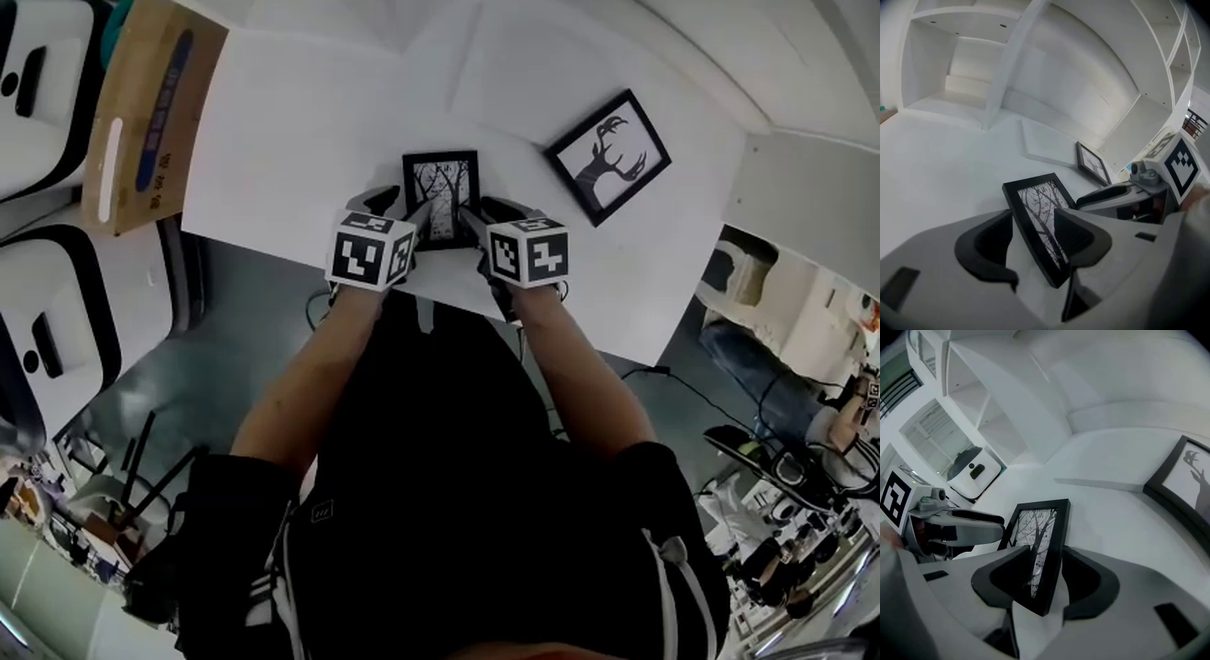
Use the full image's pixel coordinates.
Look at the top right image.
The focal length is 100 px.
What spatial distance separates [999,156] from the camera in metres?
0.18

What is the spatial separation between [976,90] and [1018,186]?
0.44 meters

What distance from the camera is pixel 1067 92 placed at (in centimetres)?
38.9

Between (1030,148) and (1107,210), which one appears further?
(1030,148)

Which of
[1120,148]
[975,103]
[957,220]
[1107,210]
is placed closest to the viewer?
[957,220]

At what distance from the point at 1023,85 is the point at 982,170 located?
1.290ft

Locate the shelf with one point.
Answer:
[952, 58]

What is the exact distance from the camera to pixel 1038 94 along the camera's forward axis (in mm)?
369

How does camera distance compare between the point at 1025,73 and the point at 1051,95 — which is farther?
the point at 1051,95

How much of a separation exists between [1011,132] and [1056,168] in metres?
0.16

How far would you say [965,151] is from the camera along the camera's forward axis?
0.14m

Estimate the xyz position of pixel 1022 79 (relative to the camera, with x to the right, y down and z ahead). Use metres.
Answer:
(-0.083, -0.351, 0.313)

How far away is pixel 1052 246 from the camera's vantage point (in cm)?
10.4

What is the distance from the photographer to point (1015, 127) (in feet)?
0.95

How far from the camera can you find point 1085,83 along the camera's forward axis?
364 mm

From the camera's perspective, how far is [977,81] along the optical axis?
0.862ft

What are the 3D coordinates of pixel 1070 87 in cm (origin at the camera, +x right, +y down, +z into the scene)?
(12.4, -35.4, 37.1)

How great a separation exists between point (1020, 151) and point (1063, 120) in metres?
0.36
